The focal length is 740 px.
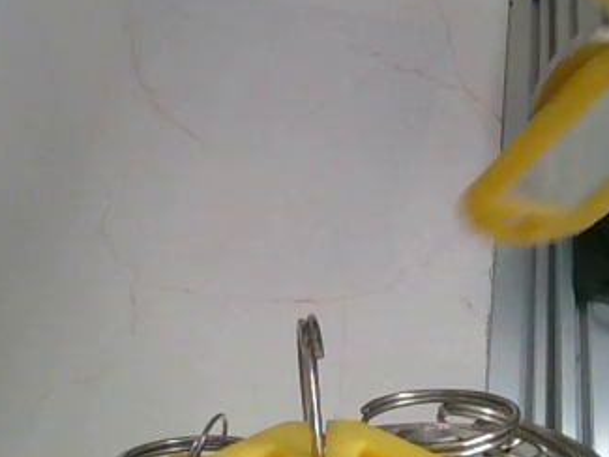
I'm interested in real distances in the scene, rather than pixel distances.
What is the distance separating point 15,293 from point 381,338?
23.3cm

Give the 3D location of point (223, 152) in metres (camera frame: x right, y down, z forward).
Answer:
(-0.060, -0.057, 0.548)

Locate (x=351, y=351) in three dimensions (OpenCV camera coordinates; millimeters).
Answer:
(29, 75, 459)

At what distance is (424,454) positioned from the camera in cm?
8.2

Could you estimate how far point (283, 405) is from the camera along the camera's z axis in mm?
437

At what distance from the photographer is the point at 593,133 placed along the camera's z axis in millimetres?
94

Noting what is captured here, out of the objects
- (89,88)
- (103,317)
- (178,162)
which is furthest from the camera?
(89,88)

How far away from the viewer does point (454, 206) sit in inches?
20.89

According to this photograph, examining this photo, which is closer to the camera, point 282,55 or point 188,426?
point 188,426

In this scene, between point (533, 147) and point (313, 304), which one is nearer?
point (533, 147)

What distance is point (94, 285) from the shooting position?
476 mm

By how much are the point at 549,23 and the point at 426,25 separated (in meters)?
0.124

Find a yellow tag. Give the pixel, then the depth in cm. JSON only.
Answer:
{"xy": [608, 137], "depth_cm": 9.4}

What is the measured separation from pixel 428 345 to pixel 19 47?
40.9 cm

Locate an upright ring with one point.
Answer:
(310, 368)

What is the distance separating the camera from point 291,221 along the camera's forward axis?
51.4 cm

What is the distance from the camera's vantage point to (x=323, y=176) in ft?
1.771

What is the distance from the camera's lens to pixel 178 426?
1.398ft

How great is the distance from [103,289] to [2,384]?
82 millimetres
